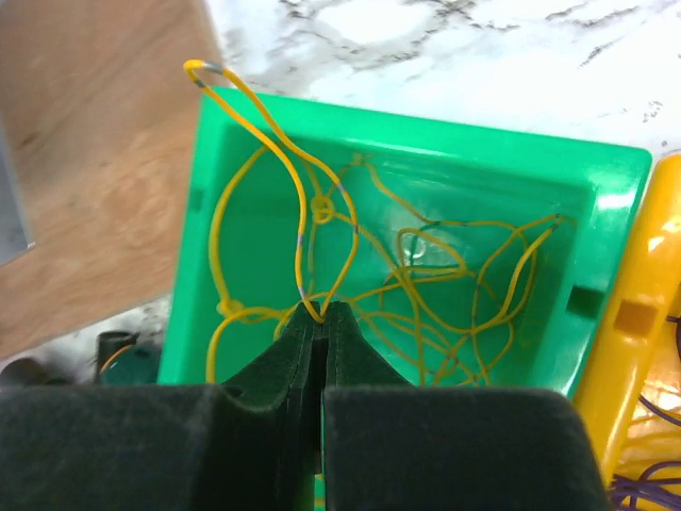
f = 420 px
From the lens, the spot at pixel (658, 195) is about 9cm away.
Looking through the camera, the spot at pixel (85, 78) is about 24cm away.
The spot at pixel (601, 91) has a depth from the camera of 16cm.
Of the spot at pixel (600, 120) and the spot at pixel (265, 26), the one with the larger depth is the spot at pixel (265, 26).
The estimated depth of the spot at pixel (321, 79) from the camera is 20cm.
